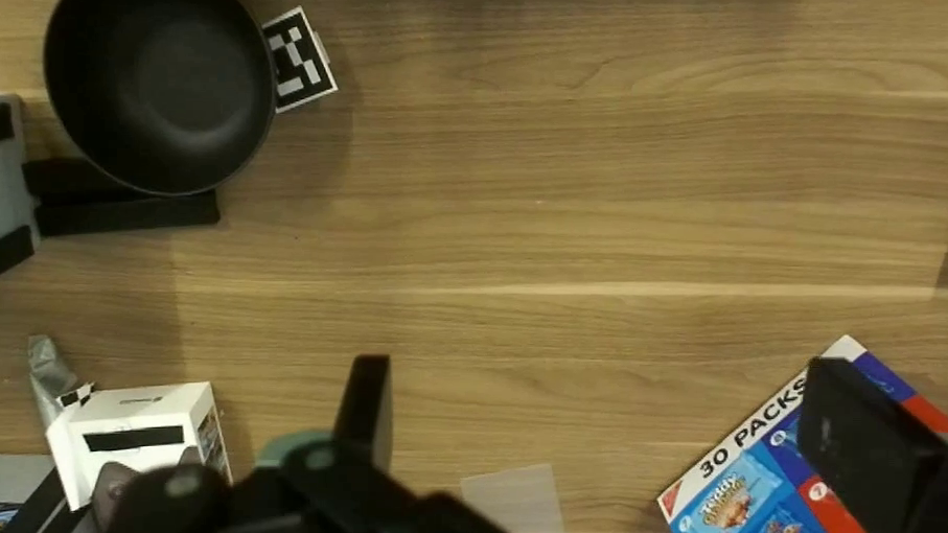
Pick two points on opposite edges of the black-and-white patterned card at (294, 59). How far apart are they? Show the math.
Actual size ~ 6.9 cm
Edges: (280, 16), (308, 101)
Size in the image = sqrt((308 - 280)**2 + (101 - 16)**2) = 89 px
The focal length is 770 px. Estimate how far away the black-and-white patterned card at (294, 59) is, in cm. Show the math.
Distance from the camera = focal length * actual size / size in the image = 770 * 6.9 / 89 = 59.7 cm
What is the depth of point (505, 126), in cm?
63.6
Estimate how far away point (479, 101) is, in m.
0.630
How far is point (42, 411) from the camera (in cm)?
71.9
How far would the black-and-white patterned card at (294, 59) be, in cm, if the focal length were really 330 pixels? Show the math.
Distance from the camera = focal length * actual size / size in the image = 330 * 6.9 / 89 = 25.6 cm
